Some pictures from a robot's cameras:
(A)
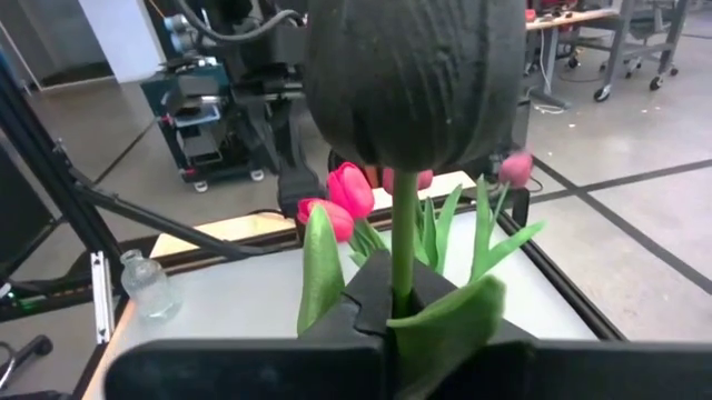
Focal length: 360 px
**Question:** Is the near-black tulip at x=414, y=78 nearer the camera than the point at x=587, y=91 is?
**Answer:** Yep

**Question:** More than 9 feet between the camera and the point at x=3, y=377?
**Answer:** Nope

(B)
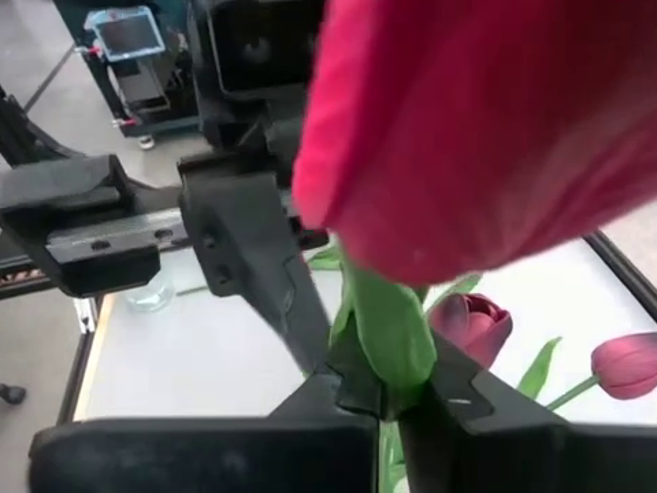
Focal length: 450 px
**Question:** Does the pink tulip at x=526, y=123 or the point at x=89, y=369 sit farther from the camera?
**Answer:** The point at x=89, y=369

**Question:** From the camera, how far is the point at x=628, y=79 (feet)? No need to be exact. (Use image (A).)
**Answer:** 12 feet

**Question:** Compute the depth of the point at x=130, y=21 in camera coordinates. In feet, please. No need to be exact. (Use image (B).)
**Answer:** 7 feet

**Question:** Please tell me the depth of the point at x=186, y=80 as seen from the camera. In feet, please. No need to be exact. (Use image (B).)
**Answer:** 9 feet

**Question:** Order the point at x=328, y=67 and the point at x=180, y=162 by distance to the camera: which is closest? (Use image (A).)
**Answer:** The point at x=328, y=67

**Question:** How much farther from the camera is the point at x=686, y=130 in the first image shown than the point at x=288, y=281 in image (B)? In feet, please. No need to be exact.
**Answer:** 8 feet

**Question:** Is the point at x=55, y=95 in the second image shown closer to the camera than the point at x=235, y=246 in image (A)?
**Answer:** Nope

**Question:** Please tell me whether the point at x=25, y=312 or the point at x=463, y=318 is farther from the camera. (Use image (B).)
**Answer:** The point at x=25, y=312

